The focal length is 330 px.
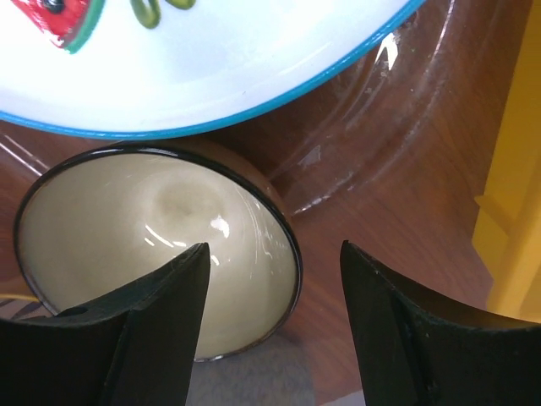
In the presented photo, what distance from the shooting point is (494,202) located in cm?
18.7

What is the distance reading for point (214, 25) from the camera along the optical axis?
0.279 feet

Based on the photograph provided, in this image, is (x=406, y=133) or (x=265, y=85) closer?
(x=265, y=85)

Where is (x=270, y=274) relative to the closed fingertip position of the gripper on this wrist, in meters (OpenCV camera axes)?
(-0.002, 0.018, 0.031)

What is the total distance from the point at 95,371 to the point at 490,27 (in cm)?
19.9

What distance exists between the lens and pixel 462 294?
26.6 cm

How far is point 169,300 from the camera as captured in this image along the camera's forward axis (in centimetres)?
9.4

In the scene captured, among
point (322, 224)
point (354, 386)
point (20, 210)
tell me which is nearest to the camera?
point (20, 210)

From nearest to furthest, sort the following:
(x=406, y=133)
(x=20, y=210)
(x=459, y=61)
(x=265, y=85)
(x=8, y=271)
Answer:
(x=265, y=85) → (x=20, y=210) → (x=459, y=61) → (x=406, y=133) → (x=8, y=271)

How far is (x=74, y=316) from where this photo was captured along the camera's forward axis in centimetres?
6.6

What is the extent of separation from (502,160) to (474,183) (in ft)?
0.085

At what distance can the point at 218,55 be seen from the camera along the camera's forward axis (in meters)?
0.087

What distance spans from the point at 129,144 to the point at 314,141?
100 mm

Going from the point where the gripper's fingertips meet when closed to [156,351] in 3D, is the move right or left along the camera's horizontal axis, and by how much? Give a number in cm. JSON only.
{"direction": "left", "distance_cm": 2.9}

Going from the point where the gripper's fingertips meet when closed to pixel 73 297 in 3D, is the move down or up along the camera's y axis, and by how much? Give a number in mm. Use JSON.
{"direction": "down", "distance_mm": 27}

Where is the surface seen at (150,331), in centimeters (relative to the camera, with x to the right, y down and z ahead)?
(-3.1, 3.0, 8.0)

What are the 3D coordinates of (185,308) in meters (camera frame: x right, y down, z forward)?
(-0.030, 0.033, 0.109)

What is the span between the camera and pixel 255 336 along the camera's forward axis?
0.182m

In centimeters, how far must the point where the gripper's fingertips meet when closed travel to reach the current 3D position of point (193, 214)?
6.5

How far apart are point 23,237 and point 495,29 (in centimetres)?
23.1

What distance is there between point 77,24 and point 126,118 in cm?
2.6

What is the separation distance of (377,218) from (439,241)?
0.053 m

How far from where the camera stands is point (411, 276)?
0.253 m

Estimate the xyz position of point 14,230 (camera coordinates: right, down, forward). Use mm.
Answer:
(-107, 9, 134)

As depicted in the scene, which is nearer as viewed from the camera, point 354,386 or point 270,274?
point 270,274

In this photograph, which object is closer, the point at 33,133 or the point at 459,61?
the point at 459,61

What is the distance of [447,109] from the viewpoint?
177 mm
